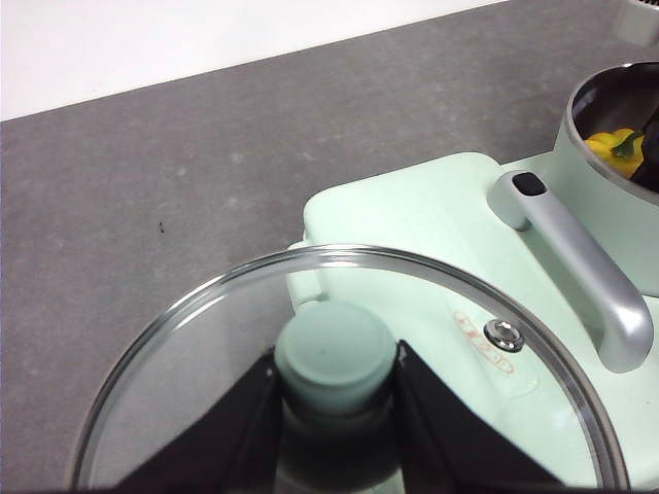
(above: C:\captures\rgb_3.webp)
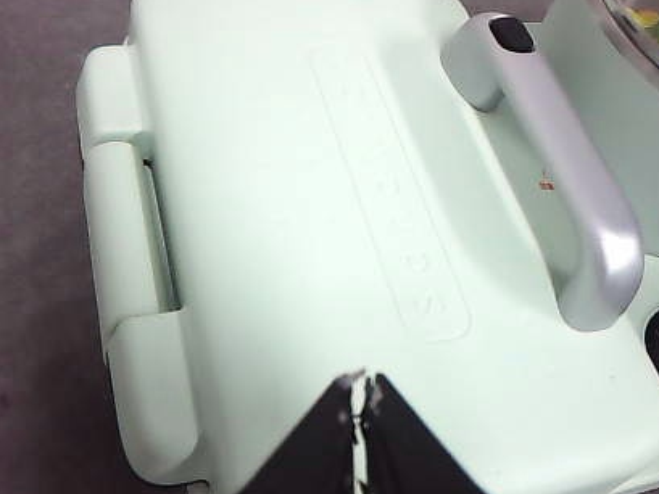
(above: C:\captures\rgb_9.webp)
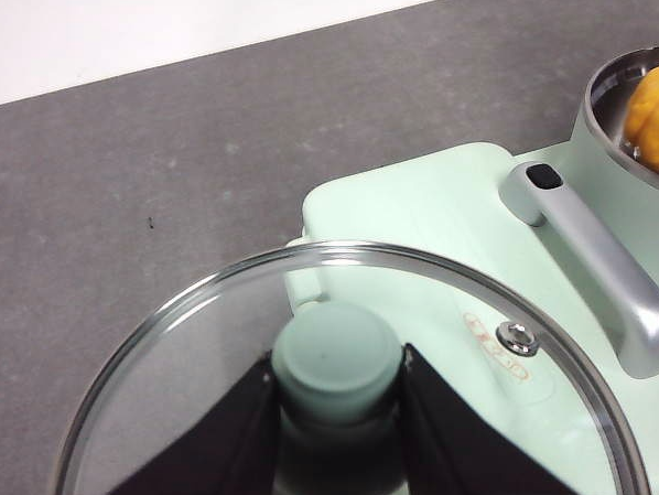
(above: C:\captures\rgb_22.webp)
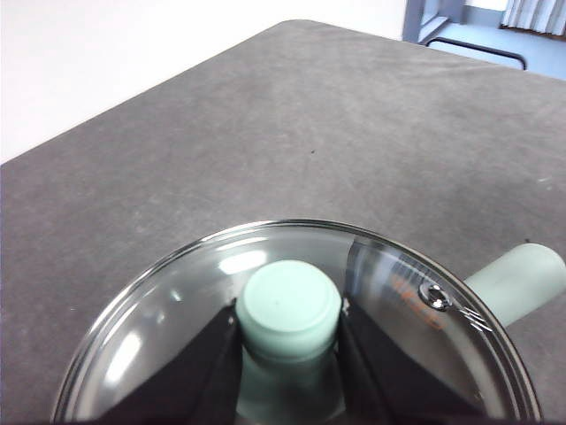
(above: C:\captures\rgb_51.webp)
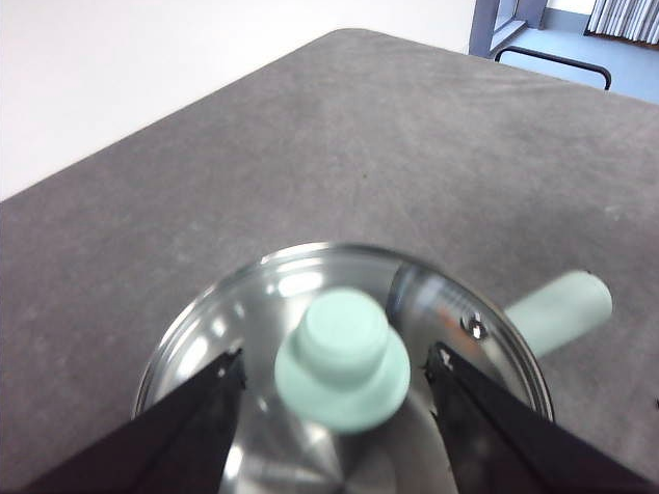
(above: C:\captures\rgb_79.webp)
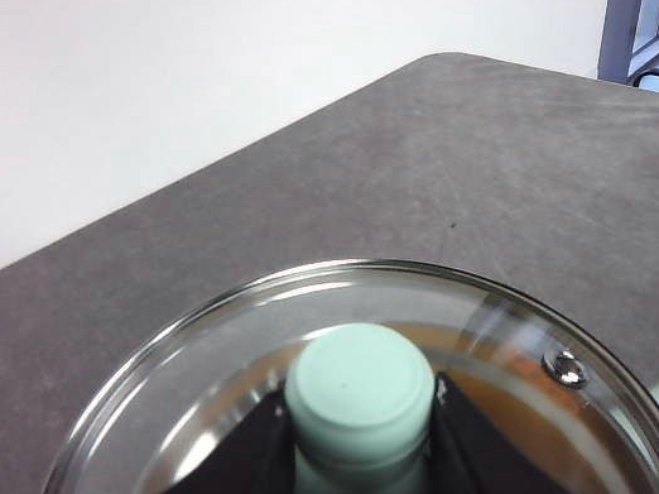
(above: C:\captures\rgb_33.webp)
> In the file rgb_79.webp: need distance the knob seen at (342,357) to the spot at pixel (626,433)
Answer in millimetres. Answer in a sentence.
The Euclidean distance from the knob seen at (342,357) to the spot at pixel (626,433) measures 277 millimetres.
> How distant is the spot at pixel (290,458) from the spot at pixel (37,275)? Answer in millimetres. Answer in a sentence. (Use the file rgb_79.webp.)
The 3D distance between the spot at pixel (37,275) and the spot at pixel (290,458) comes to 337 millimetres.
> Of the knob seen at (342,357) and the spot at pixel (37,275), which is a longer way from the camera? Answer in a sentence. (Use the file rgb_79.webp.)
Of the knob seen at (342,357) and the spot at pixel (37,275), the camera is farther from the spot at pixel (37,275).
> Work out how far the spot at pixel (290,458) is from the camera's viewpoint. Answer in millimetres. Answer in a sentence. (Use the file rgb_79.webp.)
Measured from the camera, the spot at pixel (290,458) is 216 millimetres away.
